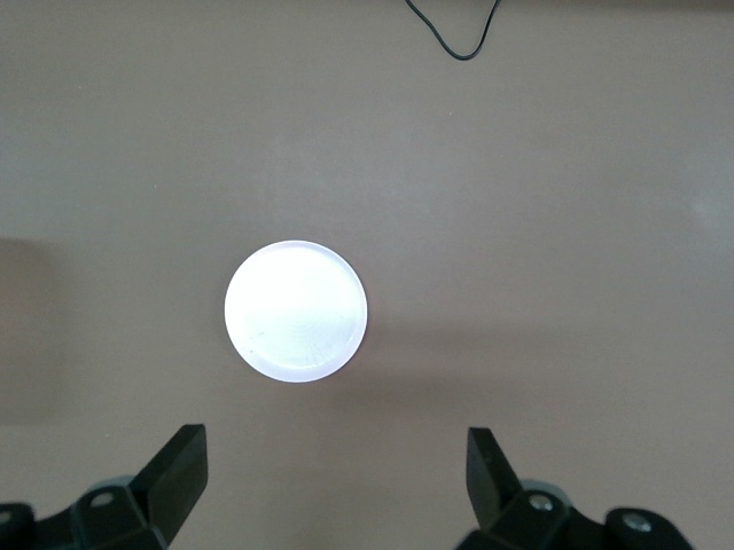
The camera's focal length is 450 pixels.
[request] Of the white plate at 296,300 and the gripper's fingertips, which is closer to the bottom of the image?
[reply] The gripper's fingertips.
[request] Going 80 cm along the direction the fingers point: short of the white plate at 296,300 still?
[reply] No.
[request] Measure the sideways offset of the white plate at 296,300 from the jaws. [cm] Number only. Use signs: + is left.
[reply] +8.1
